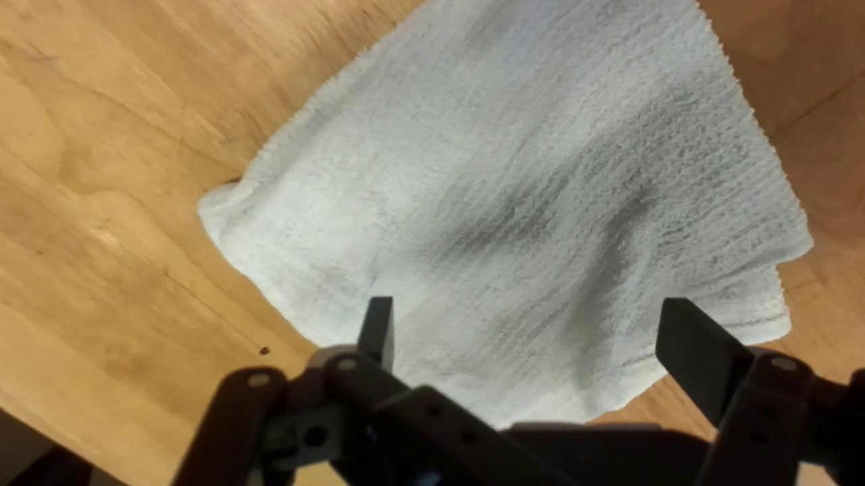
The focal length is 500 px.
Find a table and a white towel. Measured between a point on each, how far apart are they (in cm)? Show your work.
Table: at (102, 256), depth ≈ 23.7 cm
White towel: at (500, 203), depth ≈ 20.1 cm
Difference across the image ≈ 18.6 cm
Depth difference = 23.7 - 20.1 = 3.6 cm
Total distance = sqrt(difference across the image^2 + depth difference^2) = sqrt(18.6^2 + 3.6^2) = 18.9 cm
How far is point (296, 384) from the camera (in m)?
0.115
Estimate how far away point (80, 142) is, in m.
0.210
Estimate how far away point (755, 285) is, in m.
0.208
